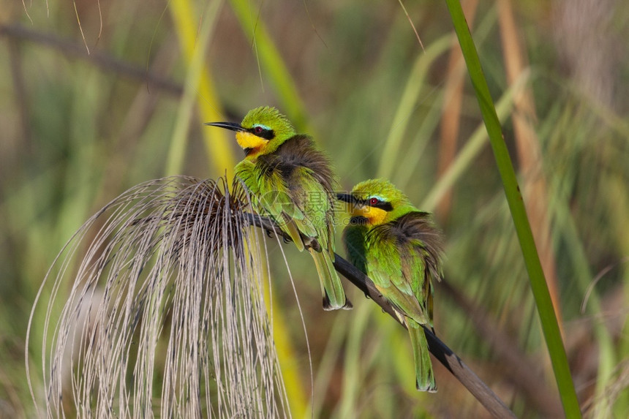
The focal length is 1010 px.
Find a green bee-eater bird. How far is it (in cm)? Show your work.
Position in the image: (397, 259)
Edges: (371, 180), (435, 390)
Size in pixels = √((435 - 371)² + (390 - 180)²) = 220 px
Real size ≈ 14.9 cm
Depth = focal length · real size / size in pixels = 1010 · 14.9 / 220 = 68.4 cm
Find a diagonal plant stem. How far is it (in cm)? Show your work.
Position in the image: (429, 336)
Edges: (247, 213), (515, 415)
Size in pixels = √((515 - 247)² + (415 - 213)²) = 336 px
Real size ≈ 18.9 cm
Depth = focal length · real size / size in pixels = 1010 · 18.9 / 336 = 56.8 cm
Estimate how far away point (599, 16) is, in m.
0.859
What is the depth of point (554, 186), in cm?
83.0
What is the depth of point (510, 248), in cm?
84.9
